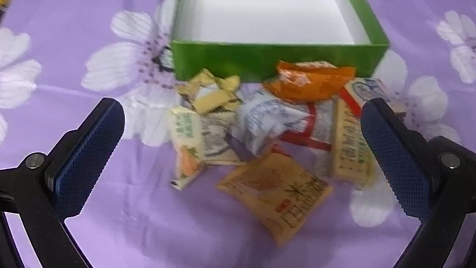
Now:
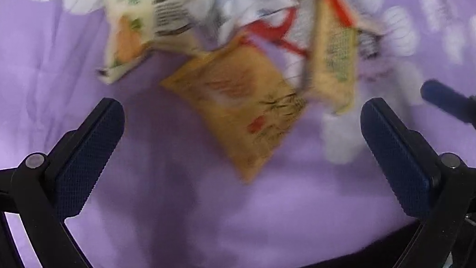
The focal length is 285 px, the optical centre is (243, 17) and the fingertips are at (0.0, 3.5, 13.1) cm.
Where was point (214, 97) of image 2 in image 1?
[250, 191]
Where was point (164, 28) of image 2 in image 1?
[210, 152]
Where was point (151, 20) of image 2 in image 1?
[201, 147]
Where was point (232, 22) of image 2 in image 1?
[262, 138]
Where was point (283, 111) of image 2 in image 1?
[304, 194]
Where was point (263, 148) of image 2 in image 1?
[292, 222]
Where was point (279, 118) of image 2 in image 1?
[302, 199]
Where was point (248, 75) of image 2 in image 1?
[276, 173]
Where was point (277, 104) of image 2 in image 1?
[299, 190]
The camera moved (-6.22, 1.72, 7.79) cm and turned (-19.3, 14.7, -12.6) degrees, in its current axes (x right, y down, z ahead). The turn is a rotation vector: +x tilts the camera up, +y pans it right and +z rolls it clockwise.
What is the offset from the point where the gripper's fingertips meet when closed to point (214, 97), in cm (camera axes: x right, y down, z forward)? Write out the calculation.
In image 1: (250, 191)
Lens distortion: noticeable, but triangulation still works here
Corrected for the turn = (250, 191) rotated by (19.3, -14.7, 12.6) degrees = (154, 73)
Shift in x = 154 - 214 = -60 px
Pixels from centre = 154 - 243 = -89 px
Depth = (focal length * move right - pixels from centre * move ahead) / shift = (285 * (-6.22) - (-89) * 7.79) / (-60) = (-1772.7 - (-693.31)) / (-60) = -1079.39 / (-60) = 18.0 cm
Right of the camera ≈ -1.9 cm
Down from the camera ≈ 5.2 cm
Offset = (right, down, depth) - fingertips = (-1.9, 5.2, 18.0) - (0.0, 3.5, 13.1) = (-1.9, 1.7, 4.9) cm
Between the fingers? no
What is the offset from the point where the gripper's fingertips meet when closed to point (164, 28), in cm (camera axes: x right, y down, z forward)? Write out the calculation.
In image 1: (210, 152)
Lens distortion: too large to triangulate
Depth by eye ≈ 17.0 cm
Right of the camera = (x - centre x) * depth / focal length = (164 - 243) * 17.0 / 285 = -4.7 cm
Down from the camera = (y - centre y) * depth / focal length = (28 - 17) * 17.0 / 285 = 0.7 cm
Offset = (right, down, depth) - fingertips = (-4.7, 0.7, 17.0) - (0.0, 3.5, 13.1) = (-4.7, -2.8, 3.9) cm
Between the fingers? no
